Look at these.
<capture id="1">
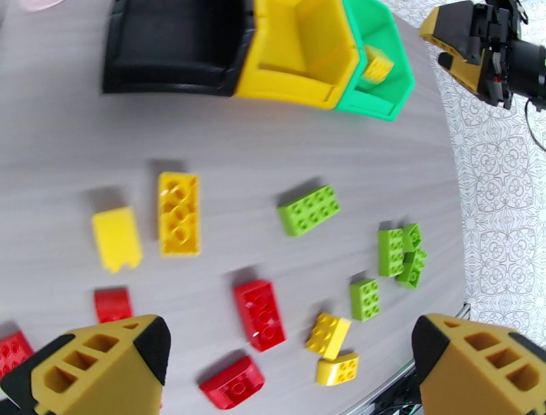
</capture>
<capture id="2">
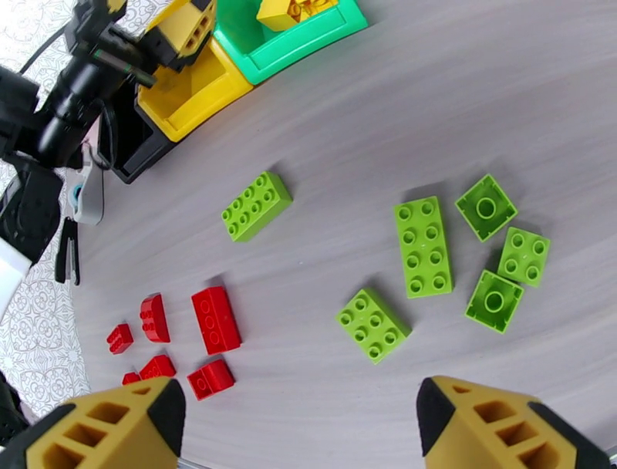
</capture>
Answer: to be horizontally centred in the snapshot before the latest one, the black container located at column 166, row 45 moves right.
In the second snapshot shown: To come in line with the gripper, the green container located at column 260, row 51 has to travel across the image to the right.
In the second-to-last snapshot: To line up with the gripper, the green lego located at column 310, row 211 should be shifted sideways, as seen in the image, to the left.
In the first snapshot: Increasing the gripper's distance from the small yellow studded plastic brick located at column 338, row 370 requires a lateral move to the left.
